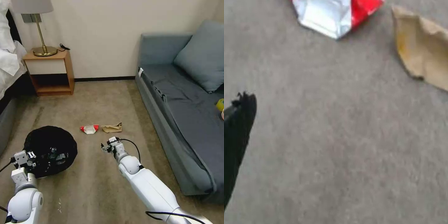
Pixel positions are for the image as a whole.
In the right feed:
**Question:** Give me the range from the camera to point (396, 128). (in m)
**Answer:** 0.346

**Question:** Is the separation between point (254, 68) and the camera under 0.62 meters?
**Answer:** Yes.

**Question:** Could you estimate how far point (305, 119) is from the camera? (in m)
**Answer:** 0.343

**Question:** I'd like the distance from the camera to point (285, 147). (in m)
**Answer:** 0.322

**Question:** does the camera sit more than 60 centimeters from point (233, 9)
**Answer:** No.

